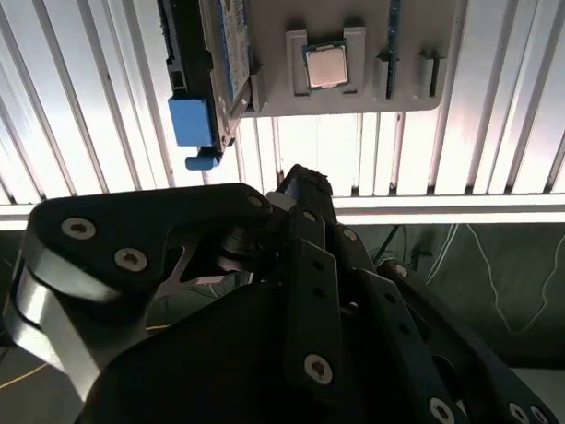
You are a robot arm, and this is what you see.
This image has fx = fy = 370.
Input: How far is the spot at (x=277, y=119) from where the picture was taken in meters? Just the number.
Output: 0.36
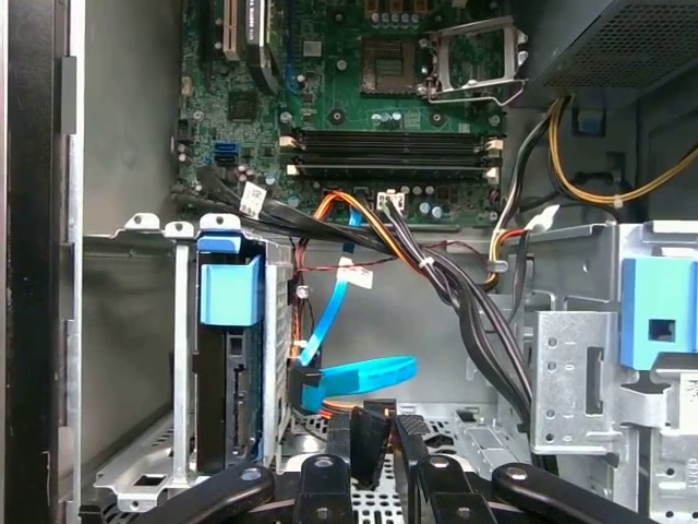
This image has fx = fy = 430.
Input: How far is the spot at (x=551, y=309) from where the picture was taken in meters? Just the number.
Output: 0.24
